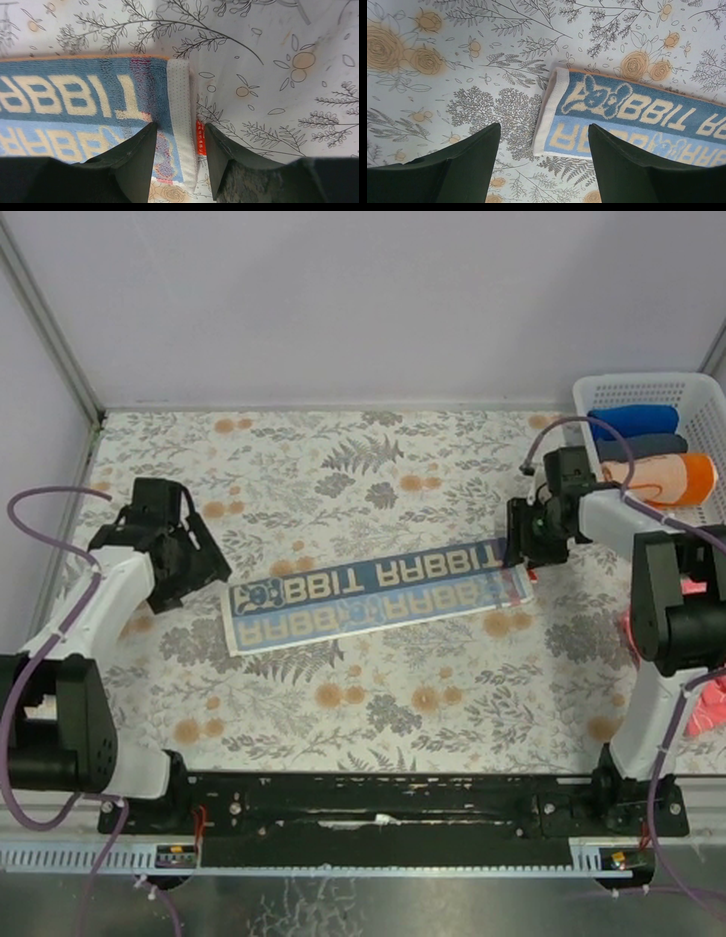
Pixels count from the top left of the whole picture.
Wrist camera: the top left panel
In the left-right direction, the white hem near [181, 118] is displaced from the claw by 0.001 m right.
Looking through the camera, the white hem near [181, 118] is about 0.141 m away.
